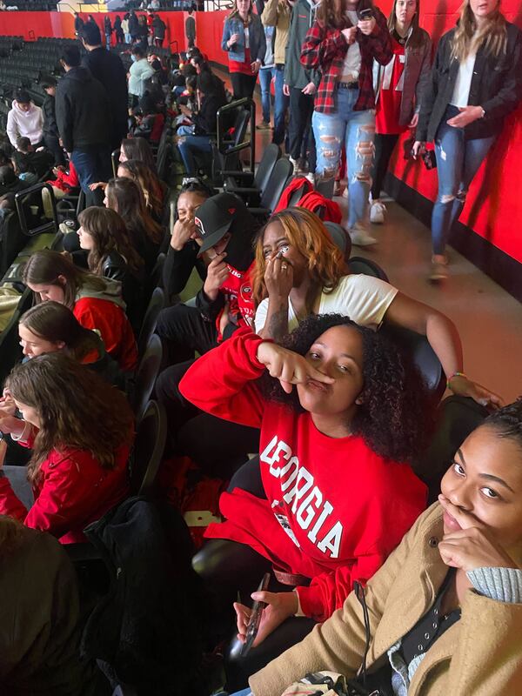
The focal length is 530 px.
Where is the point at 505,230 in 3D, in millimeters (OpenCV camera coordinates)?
(1486, -716, 3211)

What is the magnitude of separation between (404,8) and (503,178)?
135 cm

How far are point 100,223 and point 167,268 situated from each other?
1.26 feet

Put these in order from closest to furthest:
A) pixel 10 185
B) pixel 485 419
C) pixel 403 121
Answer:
pixel 485 419
pixel 403 121
pixel 10 185

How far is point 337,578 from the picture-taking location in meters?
1.18

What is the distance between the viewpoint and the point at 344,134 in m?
3.47

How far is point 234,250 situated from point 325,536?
1214 mm

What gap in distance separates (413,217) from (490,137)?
1.42 m

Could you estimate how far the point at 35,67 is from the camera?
14273 mm

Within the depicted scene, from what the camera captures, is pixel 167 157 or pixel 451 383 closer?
pixel 451 383

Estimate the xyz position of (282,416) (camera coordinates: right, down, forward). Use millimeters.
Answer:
(55, 175, 1357)

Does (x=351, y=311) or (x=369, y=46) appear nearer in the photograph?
(x=351, y=311)

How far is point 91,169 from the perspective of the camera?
14.1ft

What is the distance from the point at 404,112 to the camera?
12.9 ft

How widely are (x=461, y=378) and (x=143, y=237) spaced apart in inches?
83.2

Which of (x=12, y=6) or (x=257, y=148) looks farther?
(x=12, y=6)

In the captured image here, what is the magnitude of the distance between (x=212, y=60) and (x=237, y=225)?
15.3 meters

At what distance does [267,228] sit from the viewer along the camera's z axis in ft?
5.83

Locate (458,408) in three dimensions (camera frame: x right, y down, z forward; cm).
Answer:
(48, 15, 128)

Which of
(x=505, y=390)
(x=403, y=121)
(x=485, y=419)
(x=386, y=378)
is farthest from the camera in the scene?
(x=403, y=121)

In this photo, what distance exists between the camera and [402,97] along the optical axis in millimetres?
3902

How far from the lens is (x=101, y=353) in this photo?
189cm

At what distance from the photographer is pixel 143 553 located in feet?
3.80
